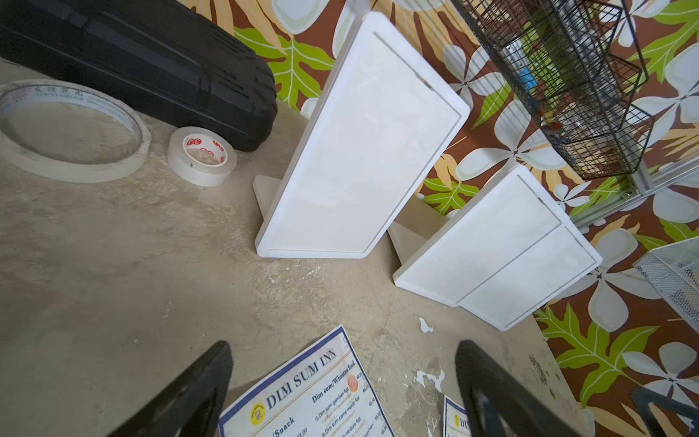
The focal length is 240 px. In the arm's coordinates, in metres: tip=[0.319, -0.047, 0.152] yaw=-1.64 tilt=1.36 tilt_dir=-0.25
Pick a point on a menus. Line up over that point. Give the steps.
Menus: pixel (314, 398)
Spot straight below the gripper: (224, 418)
Offset right in the picture ~ 0.071 m
Offset up in the picture ~ 0.020 m
Picture right, in the arm's axes = (cos(yaw), sin(yaw)) = (cos(-1.64), sin(-1.64)) = (-0.069, -0.998)
Picture up, in the arm's axes = (-sin(yaw), cos(yaw)) = (0.998, -0.069)
Move = offset right * picture right + offset up * picture up = 0.071 * (-0.069, -0.998) + 0.020 * (0.998, -0.069) = (0.015, -0.072) m
New position = tip + move = (0.319, -0.047) + (0.015, -0.072) = (0.334, -0.119) m
Distance to move = sqrt(0.015**2 + (-0.072)**2) = 0.074 m
Lined up before moving (within 0.02 m)? 0.074 >= 0.02, so no
